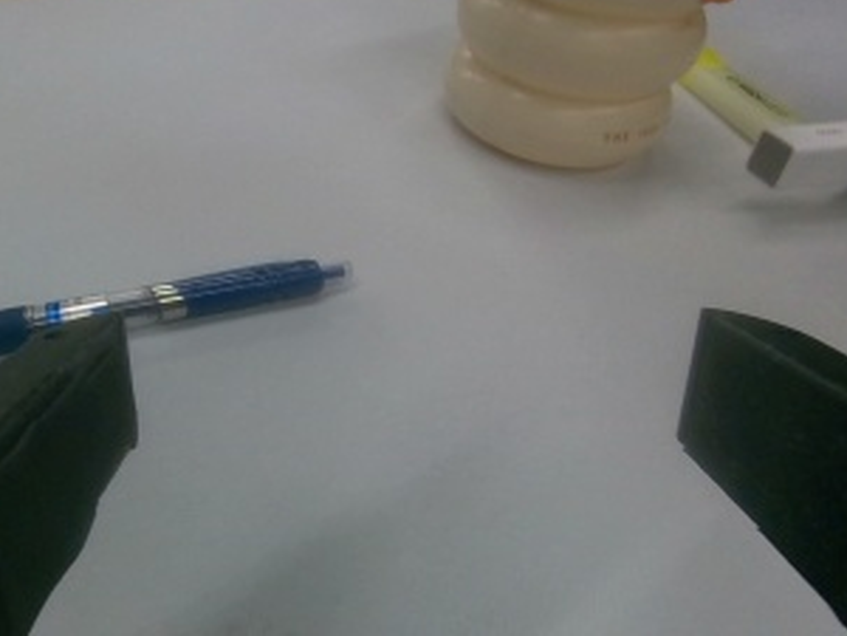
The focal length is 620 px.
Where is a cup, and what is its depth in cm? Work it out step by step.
Position in the image: (577, 66)
Endpoints: (453, 63), (690, 63)
Size in pixels = 690 − 453 = 237 px
True size ≈ 9.4 cm
Depth = focal length × true size ÷ size in pixels = 620 × 9.4 ÷ 237 = 24.6 cm
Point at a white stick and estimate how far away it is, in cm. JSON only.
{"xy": [845, 151], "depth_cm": 23.3}
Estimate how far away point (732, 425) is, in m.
0.082
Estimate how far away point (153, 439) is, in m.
0.159
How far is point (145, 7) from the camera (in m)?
0.357
